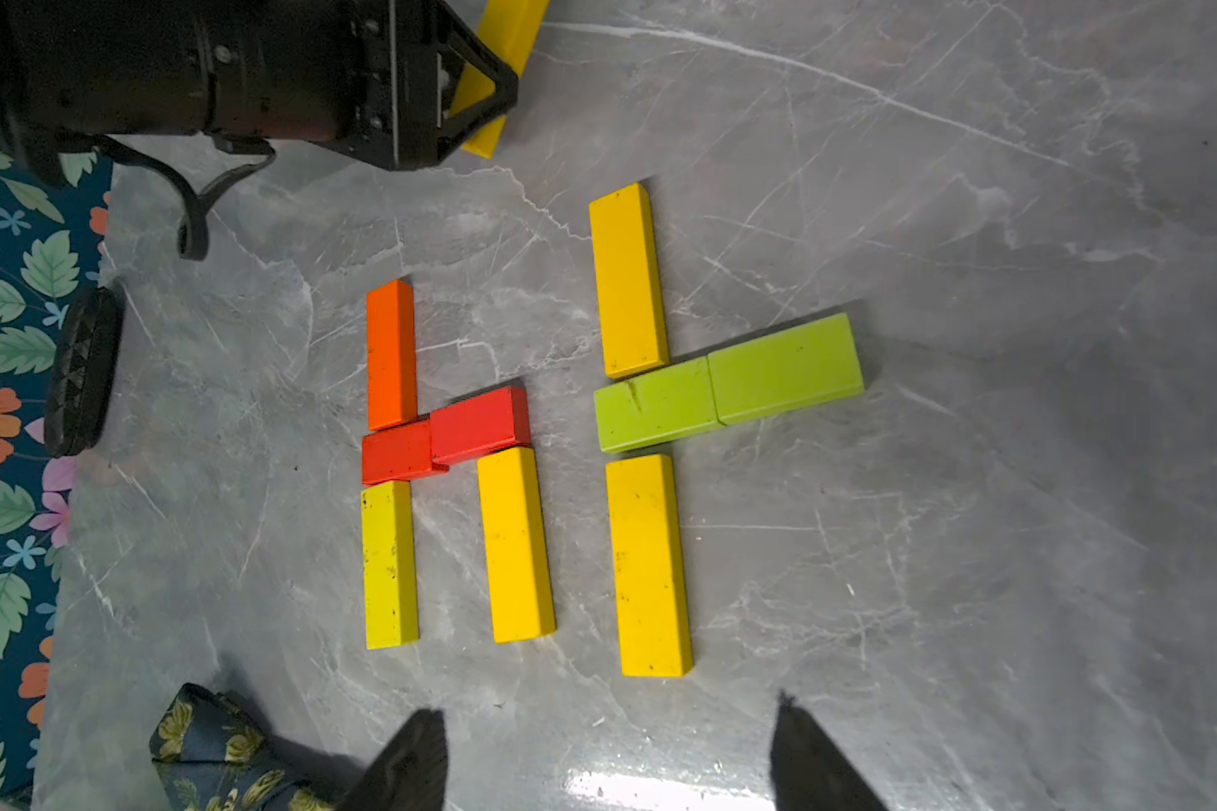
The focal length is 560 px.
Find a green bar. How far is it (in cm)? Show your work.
Pixel: (796, 368)
Endpoints: (774, 333), (793, 409)
Apparent size = sqrt((793 - 774)^2 + (409 - 333)^2) = 78 px
True size ≈ 3.1 cm
Distance = focal length * true size / apparent size = 560 * 3.1 / 78 = 22.3 cm
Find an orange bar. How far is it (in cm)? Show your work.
Pixel: (392, 334)
Endpoints: (390, 283), (392, 426)
Apparent size = sqrt((392 - 390)^2 + (426 - 283)^2) = 143 px
True size ≈ 8.8 cm
Distance = focal length * true size / apparent size = 560 * 8.8 / 143 = 34.5 cm
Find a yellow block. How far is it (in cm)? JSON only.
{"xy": [508, 477], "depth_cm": 29.5}
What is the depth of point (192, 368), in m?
0.496
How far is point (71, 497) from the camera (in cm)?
58.1
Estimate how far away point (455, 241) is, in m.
0.358
